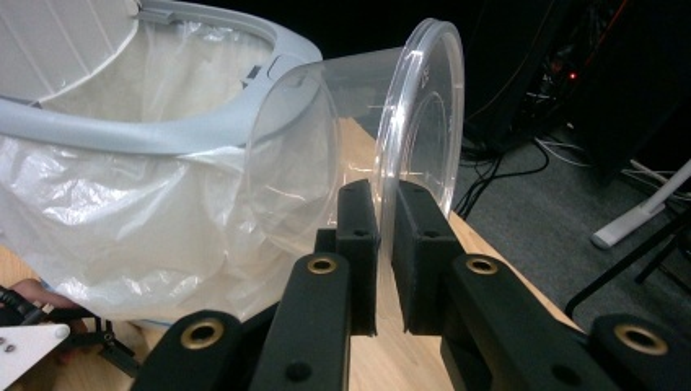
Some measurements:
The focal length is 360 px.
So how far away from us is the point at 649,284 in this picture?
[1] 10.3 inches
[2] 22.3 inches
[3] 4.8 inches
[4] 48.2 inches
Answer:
[4] 48.2 inches
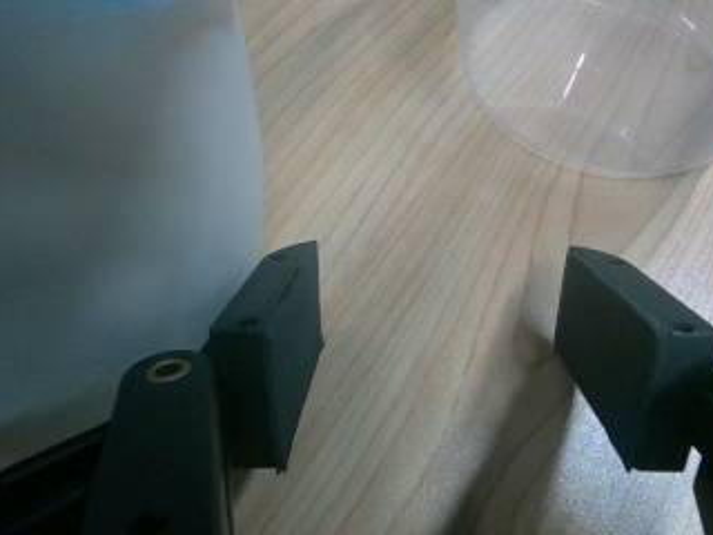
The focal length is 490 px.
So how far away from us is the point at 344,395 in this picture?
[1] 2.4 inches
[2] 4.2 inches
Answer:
[2] 4.2 inches
